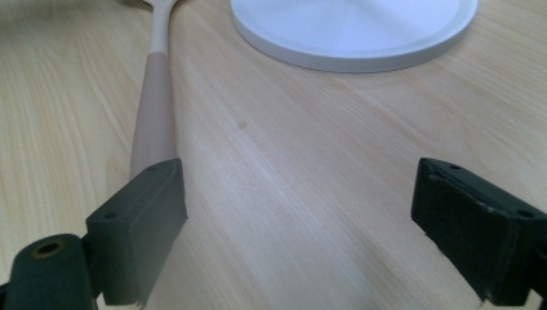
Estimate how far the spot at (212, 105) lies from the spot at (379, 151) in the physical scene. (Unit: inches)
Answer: 4.3 in
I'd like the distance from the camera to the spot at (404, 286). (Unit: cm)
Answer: 11.8 cm
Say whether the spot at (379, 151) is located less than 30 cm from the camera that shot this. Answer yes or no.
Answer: Yes
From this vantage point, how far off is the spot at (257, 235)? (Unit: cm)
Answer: 13.5 cm
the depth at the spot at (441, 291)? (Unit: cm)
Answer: 11.5 cm
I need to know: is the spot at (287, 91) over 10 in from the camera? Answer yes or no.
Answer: No
